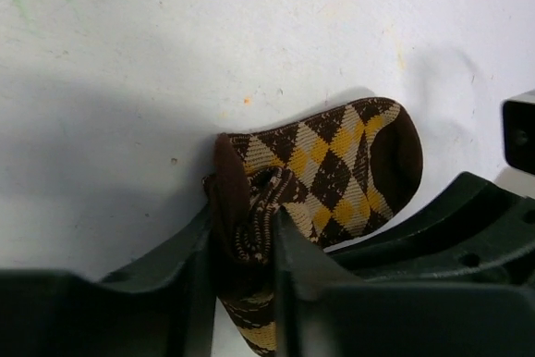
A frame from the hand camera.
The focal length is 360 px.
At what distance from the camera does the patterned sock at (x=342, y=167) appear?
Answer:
19.7 cm
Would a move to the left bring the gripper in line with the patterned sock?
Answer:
no
